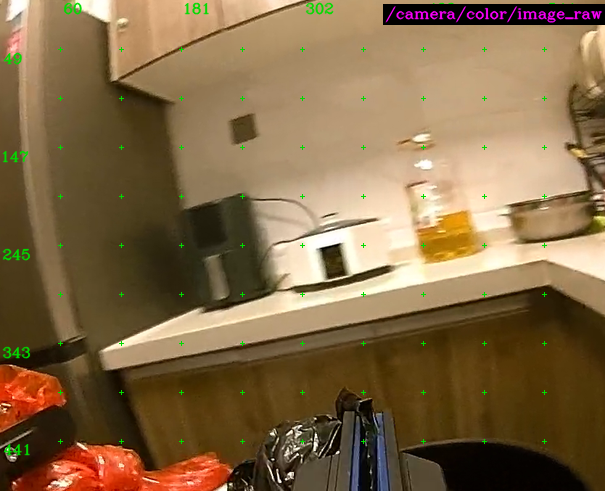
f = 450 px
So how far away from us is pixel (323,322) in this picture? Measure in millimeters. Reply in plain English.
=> I'd estimate 810 millimetres.
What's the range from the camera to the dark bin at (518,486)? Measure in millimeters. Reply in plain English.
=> Maybe 283 millimetres.
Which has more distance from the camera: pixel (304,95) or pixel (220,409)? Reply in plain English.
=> Probably pixel (304,95).
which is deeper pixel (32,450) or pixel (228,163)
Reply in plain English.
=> That's pixel (228,163).
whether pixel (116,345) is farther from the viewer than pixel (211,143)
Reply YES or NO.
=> NO
